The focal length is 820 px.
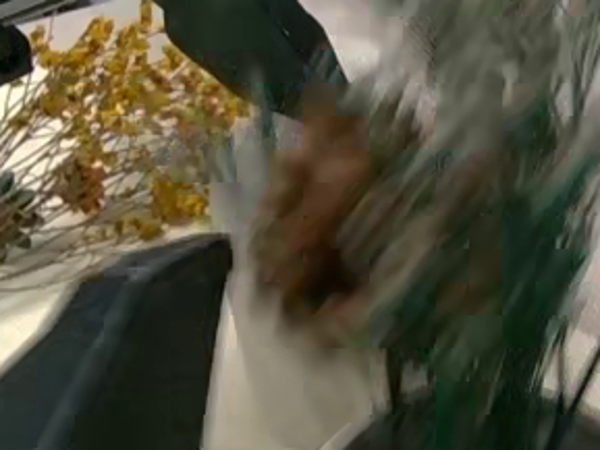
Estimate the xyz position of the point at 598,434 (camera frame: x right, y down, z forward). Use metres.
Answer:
(0.049, 0.035, 0.131)

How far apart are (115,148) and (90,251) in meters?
0.05

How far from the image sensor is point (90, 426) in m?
0.07

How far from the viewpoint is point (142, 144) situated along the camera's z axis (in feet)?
1.45

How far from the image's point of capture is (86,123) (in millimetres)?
438

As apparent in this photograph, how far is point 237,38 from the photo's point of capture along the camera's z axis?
15.5cm

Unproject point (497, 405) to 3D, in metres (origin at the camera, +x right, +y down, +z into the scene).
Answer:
(0.028, 0.026, 0.117)

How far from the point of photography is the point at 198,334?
0.10 metres

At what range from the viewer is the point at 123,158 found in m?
0.44

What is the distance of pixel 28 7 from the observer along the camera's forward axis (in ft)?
0.57

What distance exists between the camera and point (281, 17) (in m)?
0.15

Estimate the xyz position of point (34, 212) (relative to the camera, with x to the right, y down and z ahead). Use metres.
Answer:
(-0.134, -0.007, 0.445)

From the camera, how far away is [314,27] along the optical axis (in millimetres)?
151
